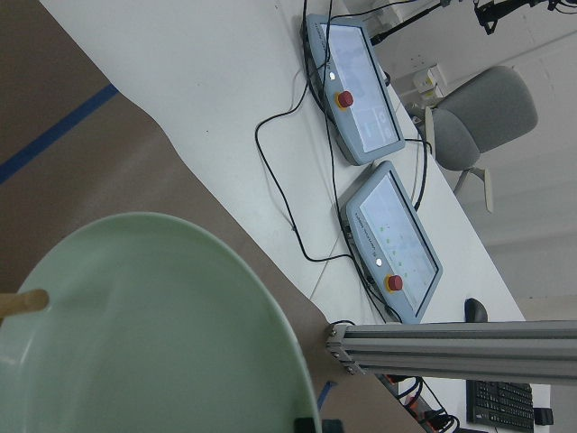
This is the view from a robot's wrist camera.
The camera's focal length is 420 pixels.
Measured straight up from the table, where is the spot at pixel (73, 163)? 4.3 in
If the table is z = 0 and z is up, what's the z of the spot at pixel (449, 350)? 10.6 in
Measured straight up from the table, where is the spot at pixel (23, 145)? 4.3 in
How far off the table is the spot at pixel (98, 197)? 4.3 in
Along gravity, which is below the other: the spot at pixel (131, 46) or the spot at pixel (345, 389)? the spot at pixel (131, 46)
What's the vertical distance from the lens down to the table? 18.2 in
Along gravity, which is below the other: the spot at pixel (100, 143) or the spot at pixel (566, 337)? the spot at pixel (100, 143)
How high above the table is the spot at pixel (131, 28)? 0.0 in
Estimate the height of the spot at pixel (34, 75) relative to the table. 4.3 in
